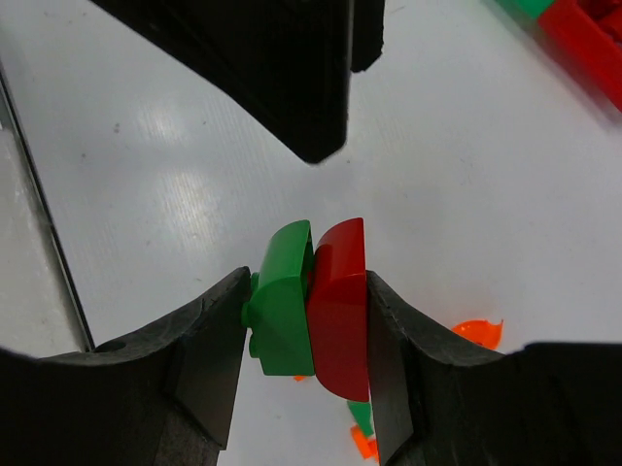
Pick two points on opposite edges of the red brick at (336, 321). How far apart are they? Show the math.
True size ~ 6.2 cm
Edge pixels: (335, 226), (338, 396)
Size in the image = sqrt((338 - 335)**2 + (396 - 226)**2) = 170 px
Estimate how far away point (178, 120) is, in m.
0.364
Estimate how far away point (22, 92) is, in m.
0.363
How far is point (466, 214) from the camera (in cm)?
36.4
